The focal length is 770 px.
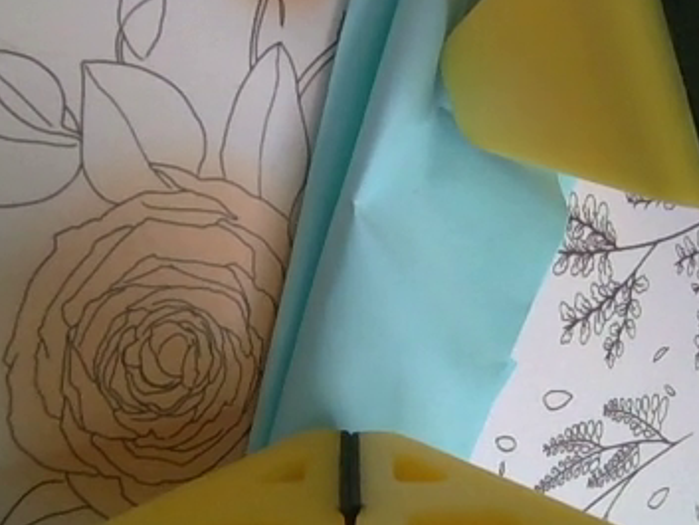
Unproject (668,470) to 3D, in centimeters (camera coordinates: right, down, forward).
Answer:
(6.1, 4.0, 15.3)

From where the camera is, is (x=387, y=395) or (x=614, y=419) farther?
(x=614, y=419)

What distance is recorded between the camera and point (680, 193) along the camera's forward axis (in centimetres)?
8.0

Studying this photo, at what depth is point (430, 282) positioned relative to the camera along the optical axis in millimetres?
111

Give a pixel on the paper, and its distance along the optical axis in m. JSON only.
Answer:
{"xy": [426, 242], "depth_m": 0.110}

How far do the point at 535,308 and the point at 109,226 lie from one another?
0.236 ft

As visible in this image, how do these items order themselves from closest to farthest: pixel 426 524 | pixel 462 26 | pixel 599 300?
pixel 426 524
pixel 462 26
pixel 599 300

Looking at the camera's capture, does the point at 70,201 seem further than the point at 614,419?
No

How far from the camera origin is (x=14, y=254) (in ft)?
0.269

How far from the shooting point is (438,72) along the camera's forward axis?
0.350 ft

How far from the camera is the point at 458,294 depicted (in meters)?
0.115

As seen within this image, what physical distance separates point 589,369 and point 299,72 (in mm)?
75

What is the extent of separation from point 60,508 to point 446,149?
6.7cm

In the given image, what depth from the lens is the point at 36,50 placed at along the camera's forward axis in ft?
0.266

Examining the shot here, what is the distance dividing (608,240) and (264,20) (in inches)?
2.99

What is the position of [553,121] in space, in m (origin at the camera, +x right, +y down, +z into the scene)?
(0.024, -0.017, 0.091)

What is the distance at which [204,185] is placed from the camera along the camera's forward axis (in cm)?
9.4

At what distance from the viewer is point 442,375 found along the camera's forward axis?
0.115 metres
